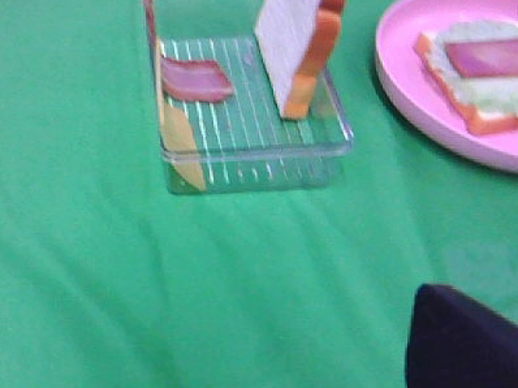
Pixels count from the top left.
need to line the fingers up with the crust near (482, 126), which way, left or right?
In the photo, the crust near (482, 126) is found to the right of the gripper.
The crust near (482, 126) — how far ahead of the fingertips along the approach axis?
The approach-axis offset between the TCP and the crust near (482, 126) is 36.7 cm.
